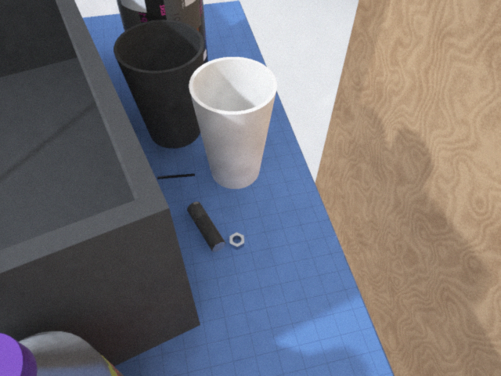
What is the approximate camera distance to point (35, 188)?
0.397m

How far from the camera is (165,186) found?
1.327ft

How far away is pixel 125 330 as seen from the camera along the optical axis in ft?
0.867

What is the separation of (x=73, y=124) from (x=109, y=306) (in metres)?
0.286

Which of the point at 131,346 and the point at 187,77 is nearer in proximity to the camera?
the point at 131,346

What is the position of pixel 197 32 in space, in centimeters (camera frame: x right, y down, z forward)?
(-4.9, -14.5, 37.6)

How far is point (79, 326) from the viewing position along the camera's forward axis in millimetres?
231

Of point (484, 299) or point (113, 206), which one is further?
point (484, 299)

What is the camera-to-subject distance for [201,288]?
1.119ft

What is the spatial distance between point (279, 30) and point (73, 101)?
1650mm

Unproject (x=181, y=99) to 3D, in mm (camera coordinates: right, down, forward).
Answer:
(-65, -83, 375)

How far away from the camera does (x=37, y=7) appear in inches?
17.99

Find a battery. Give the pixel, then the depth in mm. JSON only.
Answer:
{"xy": [206, 226], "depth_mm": 361}

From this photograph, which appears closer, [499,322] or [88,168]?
[88,168]

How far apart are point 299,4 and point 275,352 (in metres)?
2.091

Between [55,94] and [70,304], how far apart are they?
348 mm

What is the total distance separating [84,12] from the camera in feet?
2.515

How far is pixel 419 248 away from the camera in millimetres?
630
